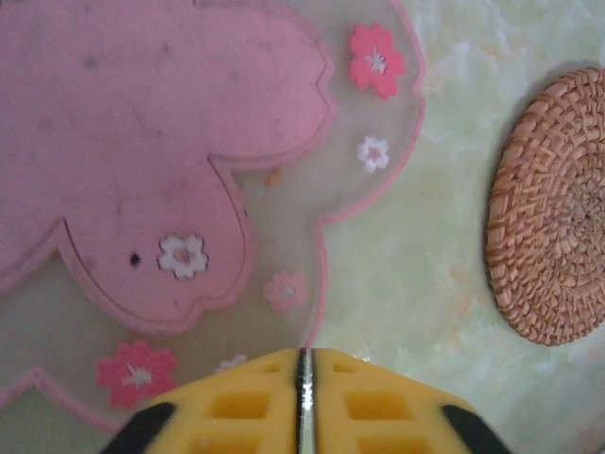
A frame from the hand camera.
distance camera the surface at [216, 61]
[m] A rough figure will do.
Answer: 0.08 m
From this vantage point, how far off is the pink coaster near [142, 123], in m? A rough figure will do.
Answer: 0.07 m
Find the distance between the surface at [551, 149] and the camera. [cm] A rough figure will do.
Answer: 13 cm
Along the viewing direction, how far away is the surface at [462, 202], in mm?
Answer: 118 mm
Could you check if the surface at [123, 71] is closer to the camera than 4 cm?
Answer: no
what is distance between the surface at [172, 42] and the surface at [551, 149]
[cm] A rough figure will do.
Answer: 13 cm
